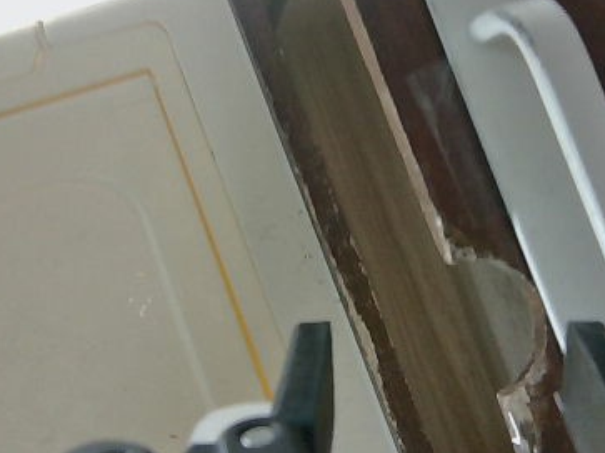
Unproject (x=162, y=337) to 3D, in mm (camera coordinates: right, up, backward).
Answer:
(-53, -42, -314)

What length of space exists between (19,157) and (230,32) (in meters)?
0.10

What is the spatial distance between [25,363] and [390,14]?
196mm

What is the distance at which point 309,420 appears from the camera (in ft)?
0.39

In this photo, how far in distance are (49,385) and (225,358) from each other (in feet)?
0.21

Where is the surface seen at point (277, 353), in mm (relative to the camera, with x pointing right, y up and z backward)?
(-9, -50, -316)

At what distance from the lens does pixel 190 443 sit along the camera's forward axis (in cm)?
29.4

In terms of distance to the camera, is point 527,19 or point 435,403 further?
point 435,403

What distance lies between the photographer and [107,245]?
0.31 m

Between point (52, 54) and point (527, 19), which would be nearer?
point (527, 19)

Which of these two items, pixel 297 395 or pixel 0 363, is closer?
pixel 297 395

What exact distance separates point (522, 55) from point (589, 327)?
85mm

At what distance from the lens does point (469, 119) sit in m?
0.21

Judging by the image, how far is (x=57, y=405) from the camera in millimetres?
312

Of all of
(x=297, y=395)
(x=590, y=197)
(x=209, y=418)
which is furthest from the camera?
(x=209, y=418)

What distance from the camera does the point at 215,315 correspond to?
0.32m

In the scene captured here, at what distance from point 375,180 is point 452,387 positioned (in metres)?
0.09

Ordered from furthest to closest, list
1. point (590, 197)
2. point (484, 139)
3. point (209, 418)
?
point (209, 418) > point (484, 139) > point (590, 197)

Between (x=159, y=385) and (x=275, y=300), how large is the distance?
5.4 cm

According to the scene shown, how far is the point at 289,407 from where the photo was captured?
0.404ft

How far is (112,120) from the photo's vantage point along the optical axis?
0.32 metres

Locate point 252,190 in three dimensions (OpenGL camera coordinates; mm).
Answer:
(-20, 15, -317)

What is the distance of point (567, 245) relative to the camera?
20.8cm
